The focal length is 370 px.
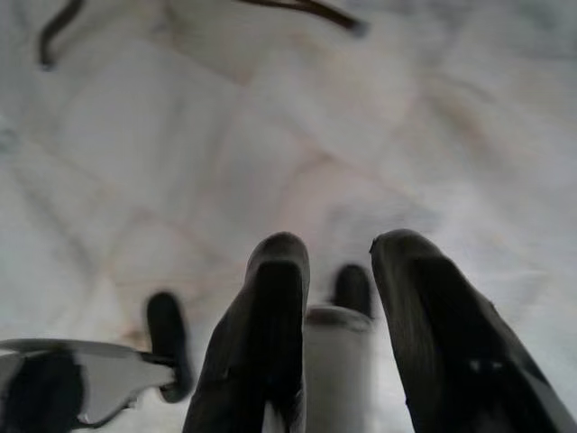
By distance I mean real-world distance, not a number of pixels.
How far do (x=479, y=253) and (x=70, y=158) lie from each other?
0.871 meters

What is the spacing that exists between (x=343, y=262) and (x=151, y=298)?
36.8 cm

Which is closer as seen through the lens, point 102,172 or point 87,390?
point 87,390

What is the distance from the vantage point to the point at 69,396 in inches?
13.40

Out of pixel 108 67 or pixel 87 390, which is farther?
pixel 108 67

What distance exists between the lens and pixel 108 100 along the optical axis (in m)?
0.834

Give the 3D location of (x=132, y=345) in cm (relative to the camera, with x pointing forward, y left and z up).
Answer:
(68.6, 29.9, -25.3)

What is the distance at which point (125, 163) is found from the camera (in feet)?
2.615

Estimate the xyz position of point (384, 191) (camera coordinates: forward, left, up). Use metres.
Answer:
(0.631, -0.168, 0.039)

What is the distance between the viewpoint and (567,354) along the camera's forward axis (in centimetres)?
57.5

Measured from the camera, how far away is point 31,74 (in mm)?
853

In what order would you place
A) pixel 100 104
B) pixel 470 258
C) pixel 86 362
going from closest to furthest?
pixel 86 362 → pixel 470 258 → pixel 100 104

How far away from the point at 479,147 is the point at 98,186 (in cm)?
76.8

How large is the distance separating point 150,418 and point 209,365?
753 millimetres

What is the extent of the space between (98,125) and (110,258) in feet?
1.062

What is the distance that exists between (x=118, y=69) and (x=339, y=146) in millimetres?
569

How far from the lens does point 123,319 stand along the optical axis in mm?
692

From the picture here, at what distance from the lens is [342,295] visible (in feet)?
2.027

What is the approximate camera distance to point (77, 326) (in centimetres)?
71.5

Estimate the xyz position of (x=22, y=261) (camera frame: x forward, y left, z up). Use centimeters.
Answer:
(77.2, 57.7, -10.2)

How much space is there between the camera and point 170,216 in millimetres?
715

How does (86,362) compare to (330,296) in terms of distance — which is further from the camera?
(330,296)

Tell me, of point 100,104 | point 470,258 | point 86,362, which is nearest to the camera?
point 86,362
